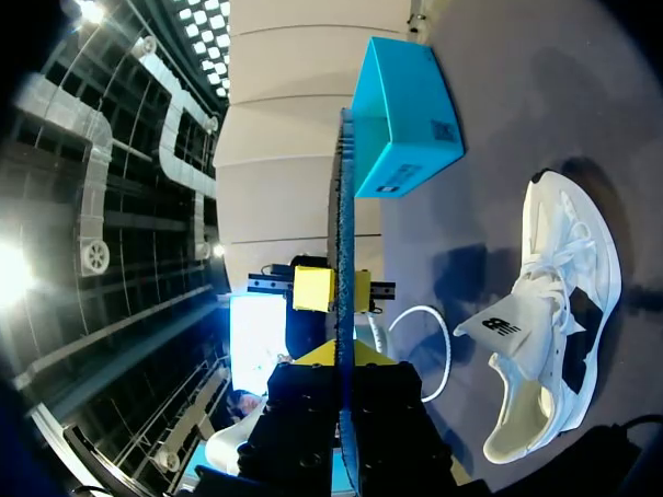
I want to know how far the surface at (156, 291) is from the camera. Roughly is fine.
Somewhere near 139 inches.
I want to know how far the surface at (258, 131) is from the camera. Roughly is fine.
Somewhere near 69 inches.
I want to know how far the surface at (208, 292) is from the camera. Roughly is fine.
Somewhere near 209 inches.
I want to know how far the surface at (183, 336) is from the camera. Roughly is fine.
Somewhere near 161 inches.
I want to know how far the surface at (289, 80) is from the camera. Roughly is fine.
Somewhere near 69 inches.
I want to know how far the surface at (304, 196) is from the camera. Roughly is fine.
Somewhere near 72 inches.
